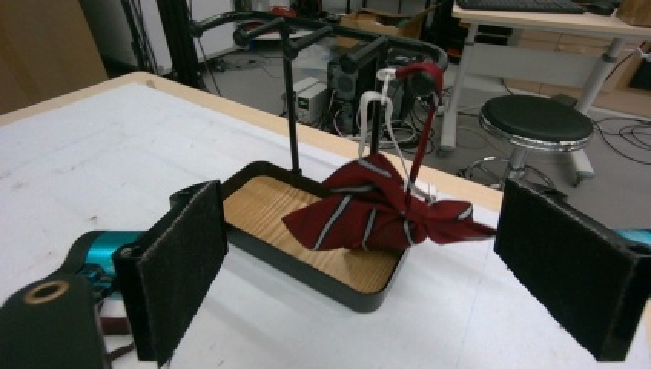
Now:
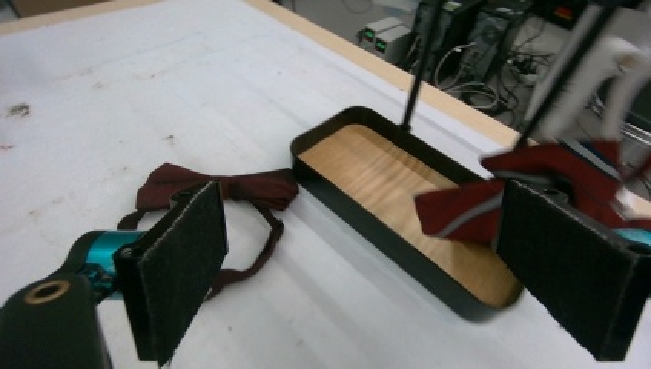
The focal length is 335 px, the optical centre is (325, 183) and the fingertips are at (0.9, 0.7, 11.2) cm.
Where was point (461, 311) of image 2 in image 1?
[354, 306]
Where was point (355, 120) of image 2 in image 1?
[257, 173]
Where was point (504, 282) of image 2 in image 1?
[384, 274]
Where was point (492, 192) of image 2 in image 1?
[336, 203]
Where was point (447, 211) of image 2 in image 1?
[308, 225]
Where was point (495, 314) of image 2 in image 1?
[379, 301]
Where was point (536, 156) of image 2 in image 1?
[347, 172]
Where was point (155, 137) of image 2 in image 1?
[78, 220]
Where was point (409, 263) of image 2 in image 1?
[309, 279]
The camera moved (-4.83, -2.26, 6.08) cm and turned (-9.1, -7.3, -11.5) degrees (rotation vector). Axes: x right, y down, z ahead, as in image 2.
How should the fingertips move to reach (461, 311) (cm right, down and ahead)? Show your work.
Same point in image 1: (354, 306)
Lens distortion: small
Without the rotation = (354, 306) rotated by (9.1, 7.3, 11.5) degrees = (376, 257)
Shift in x = 376 - 461 = -85 px
Pixels from centre = 376 - 325 = 51 px
Depth = (focal length * move right - pixels from centre * move ahead) / shift = (335 * (-4.83) - 51 * 6.08) / (-85) = (-1618.05 - 310.08) / (-85) = -1928.13 / (-85) = 22.7 cm
Right of the camera = (x - centre x) * depth / focal length = (461 - 325) * 22.7 / 335 = 9.2 cm
Down from the camera = (y - centre y) * depth / focal length = (311 - 183) * 22.7 / 335 = 8.7 cm
From the fingertips = (right, down, depth) - fingertips = (9.2, 8.7, 22.7) - (0.9, 0.7, 11.2) = (8.3, 8.0, 11.5) cm
Between the fingers? no
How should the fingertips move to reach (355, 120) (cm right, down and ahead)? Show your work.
Same point in image 1: (257, 173)
Lens distortion: small
Without the rotation = (257, 173) rotated by (9.1, 7.3, 11.5) degrees = (308, 111)
Shift in x = 308 - 355 = -47 px
Pixels from centre = 308 - 325 = -17 px
Depth = (focal length * move right - pixels from centre * move ahead) / shift = (335 * (-4.83) - (-17) * 6.08) / (-47) = (-1618.05 - (-103.36)) / (-47) = -1514.69 / (-47) = 32.2 cm
Right of the camera = (x - centre x) * depth / focal length = (355 - 325) * 32.2 / 335 = 2.9 cm
Down from the camera = (y - centre y) * depth / focal length = (120 - 183) * 32.2 / 335 = -6.1 cm
From the fingertips = (right, down, depth) - fingertips = (2.9, -6.1, 32.2) - (0.9, 0.7, 11.2) = (2.0, -6.8, 21.0) cm
Between the fingers? no
